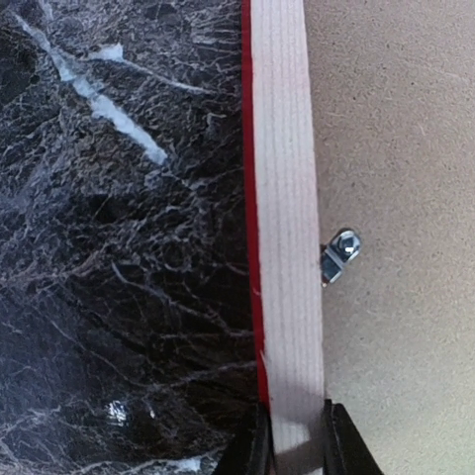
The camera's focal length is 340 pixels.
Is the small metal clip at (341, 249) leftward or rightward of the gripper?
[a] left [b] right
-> b
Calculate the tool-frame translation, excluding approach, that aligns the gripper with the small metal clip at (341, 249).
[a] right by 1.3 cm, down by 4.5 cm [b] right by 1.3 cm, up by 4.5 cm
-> b
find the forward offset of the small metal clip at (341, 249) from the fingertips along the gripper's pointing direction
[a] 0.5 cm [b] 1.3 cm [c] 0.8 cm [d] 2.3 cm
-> d
